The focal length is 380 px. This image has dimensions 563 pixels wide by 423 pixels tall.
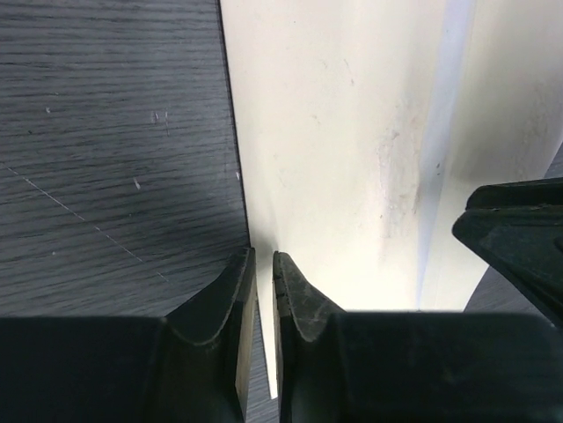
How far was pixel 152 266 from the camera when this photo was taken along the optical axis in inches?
5.20

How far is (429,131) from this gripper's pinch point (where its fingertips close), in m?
0.094

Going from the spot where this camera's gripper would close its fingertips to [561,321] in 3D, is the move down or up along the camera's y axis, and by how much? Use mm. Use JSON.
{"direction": "down", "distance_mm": 22}

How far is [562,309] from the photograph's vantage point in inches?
5.79

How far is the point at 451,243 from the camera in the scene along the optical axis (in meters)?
0.209

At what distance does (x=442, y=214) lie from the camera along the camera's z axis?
0.197 meters

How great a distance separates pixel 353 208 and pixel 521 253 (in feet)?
0.219

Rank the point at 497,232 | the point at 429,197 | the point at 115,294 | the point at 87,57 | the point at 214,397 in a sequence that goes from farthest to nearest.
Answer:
the point at 429,197 > the point at 497,232 > the point at 115,294 > the point at 87,57 > the point at 214,397

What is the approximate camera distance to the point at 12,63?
93 mm

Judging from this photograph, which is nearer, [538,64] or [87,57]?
[87,57]

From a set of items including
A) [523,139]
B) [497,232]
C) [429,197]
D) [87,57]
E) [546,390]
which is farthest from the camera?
[523,139]

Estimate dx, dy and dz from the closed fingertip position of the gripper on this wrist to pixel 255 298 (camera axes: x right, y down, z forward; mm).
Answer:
(-3, 17, 6)

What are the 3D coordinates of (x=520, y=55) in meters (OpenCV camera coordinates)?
(0.112, -0.073, 0.181)

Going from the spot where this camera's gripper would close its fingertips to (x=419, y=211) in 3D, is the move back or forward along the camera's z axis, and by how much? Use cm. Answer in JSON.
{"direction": "forward", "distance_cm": 3.8}

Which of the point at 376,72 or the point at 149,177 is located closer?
the point at 149,177

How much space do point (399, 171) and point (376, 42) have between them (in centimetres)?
5.6

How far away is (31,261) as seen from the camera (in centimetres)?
11.2

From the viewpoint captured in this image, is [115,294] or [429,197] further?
[429,197]

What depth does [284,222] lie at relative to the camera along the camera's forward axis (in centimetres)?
15.2

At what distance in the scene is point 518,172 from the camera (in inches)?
8.50

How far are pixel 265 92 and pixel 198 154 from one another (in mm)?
31

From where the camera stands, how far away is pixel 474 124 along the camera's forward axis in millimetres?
183

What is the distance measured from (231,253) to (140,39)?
0.079 metres

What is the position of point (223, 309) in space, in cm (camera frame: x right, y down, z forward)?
(-1.3, 2.3, 8.7)

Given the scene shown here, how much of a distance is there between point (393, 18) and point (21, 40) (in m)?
0.120

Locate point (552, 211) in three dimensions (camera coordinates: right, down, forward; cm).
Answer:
(9.9, 0.0, 14.1)

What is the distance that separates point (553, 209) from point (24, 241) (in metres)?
0.179
